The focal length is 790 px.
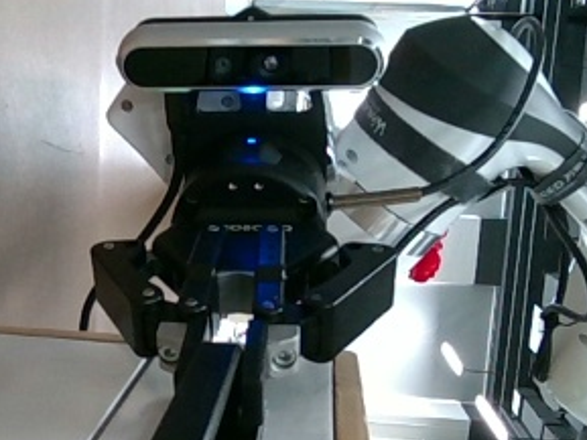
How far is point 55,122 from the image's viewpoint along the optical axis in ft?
1.765

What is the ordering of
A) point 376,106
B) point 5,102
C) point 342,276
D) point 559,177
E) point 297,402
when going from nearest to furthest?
point 297,402, point 342,276, point 5,102, point 376,106, point 559,177

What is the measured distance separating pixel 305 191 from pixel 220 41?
73 mm

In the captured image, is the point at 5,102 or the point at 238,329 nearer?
the point at 238,329

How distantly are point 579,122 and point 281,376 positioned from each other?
31.9 centimetres

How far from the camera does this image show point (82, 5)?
590 mm

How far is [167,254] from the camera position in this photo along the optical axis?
34.0 centimetres

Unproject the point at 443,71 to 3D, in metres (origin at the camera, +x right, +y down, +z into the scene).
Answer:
(0.083, -0.083, 0.471)

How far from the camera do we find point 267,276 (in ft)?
1.031

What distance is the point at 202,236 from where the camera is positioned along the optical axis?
1.104ft

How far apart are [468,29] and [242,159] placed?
19.9cm

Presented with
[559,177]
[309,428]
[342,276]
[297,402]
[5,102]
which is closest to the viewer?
[309,428]

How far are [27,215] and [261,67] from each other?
8.85 inches

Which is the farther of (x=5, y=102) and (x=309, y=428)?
(x=5, y=102)

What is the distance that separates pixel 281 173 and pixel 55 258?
0.263 metres

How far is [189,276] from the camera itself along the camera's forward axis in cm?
31.6

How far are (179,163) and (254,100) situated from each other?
0.154ft

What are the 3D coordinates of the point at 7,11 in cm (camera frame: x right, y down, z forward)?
(-16.3, -11.9, 44.5)

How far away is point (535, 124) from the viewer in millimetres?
508

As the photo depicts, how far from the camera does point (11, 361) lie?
1.059ft

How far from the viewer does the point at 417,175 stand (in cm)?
48.5

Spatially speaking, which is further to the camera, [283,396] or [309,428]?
[283,396]

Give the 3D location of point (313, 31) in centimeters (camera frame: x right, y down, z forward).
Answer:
(0.7, -7.7, 33.9)
